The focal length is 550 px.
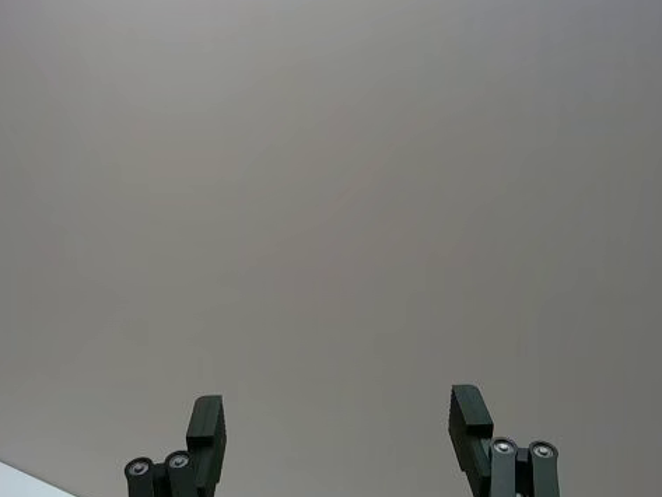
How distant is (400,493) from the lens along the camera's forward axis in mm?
406

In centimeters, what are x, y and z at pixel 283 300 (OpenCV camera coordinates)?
(-4.0, 4.3, 46.0)

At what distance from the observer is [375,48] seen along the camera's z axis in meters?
0.425

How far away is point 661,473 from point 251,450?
0.994 feet

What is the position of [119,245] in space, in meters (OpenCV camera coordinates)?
(-0.213, -0.003, 0.553)

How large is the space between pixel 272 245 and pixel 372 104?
142mm

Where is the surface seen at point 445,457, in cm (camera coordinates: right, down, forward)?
(8.1, 14.8, 39.0)

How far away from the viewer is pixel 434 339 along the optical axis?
0.397 m

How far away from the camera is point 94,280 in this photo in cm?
56.9

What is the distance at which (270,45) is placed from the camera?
1.546 feet

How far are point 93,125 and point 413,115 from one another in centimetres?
35.5

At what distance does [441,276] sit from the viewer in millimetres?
396

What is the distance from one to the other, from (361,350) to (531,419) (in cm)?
12.9

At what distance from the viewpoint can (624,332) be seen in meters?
0.339

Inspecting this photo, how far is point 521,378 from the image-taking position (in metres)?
0.368

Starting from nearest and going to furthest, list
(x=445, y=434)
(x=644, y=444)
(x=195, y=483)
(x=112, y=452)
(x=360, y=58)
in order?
1. (x=195, y=483)
2. (x=644, y=444)
3. (x=445, y=434)
4. (x=360, y=58)
5. (x=112, y=452)

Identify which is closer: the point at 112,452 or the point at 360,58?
the point at 360,58

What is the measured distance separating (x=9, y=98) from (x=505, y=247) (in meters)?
0.604

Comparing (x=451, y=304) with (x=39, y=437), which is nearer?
(x=451, y=304)

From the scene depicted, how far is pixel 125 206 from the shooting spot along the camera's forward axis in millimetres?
550

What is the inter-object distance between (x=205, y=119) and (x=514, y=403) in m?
0.353

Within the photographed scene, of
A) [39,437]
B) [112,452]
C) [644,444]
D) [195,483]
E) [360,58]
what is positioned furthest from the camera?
[39,437]

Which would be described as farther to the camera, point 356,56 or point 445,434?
point 356,56
